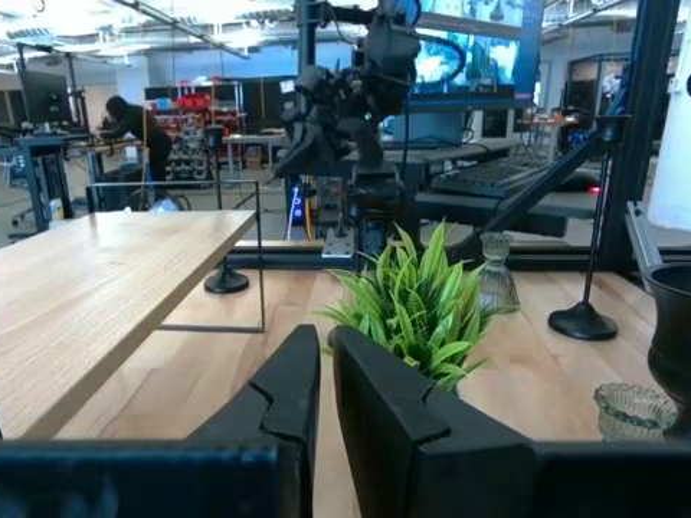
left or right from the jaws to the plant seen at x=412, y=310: Right
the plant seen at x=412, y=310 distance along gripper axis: 6.5 in
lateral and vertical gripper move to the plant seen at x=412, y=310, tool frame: 2.7 in right, then 2.8 in down
